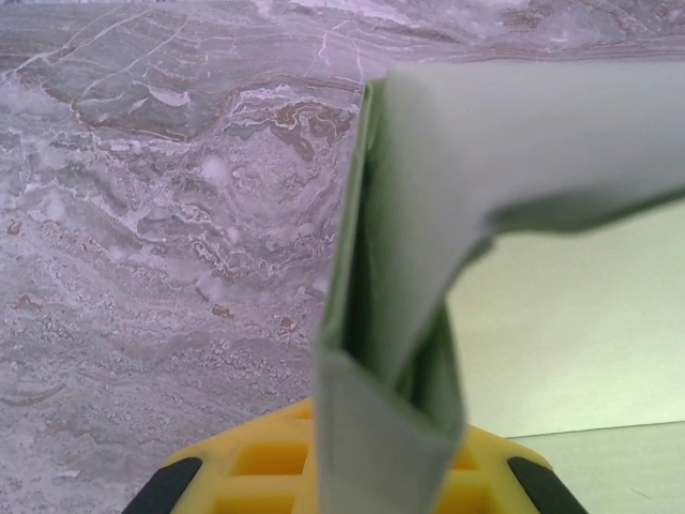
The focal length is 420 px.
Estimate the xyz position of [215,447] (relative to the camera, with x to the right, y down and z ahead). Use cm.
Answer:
(-2.1, 3.0, 6.6)

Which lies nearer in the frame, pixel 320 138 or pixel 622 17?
pixel 320 138

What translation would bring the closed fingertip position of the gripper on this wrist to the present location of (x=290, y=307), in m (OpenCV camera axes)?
(-0.031, -0.009, 0.126)

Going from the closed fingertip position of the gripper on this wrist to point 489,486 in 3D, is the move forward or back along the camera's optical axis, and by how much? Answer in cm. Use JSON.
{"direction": "back", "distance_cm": 3.7}

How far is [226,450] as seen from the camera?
65 mm

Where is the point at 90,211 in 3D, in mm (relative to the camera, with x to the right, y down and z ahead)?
(-146, -26, 236)

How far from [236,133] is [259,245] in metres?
0.08

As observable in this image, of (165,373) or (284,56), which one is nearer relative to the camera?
(165,373)

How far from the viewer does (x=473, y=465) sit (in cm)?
6.1

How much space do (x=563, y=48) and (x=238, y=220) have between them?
0.29 m

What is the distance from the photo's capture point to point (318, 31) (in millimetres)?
317

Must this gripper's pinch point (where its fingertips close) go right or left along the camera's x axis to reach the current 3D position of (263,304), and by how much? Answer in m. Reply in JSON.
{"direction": "left", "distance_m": 0.045}

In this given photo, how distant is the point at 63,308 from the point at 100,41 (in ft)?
0.67

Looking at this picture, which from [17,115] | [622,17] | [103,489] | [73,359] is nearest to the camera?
[103,489]

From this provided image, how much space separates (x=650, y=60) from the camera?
32.4cm

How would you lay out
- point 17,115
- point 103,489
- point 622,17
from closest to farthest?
1. point 103,489
2. point 17,115
3. point 622,17

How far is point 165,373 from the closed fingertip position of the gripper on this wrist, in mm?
141

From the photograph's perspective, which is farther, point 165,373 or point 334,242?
point 334,242

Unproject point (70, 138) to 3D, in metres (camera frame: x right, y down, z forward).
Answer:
(-0.172, -0.074, 0.258)

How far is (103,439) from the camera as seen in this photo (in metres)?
0.19

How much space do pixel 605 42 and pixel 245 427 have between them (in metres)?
0.40

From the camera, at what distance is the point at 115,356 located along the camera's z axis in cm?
20.2

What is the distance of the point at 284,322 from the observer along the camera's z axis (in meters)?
0.21

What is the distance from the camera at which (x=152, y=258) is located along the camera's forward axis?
0.23 metres

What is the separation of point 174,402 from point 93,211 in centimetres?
12.1

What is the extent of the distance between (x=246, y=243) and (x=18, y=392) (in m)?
0.13

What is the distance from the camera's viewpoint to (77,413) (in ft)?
0.62
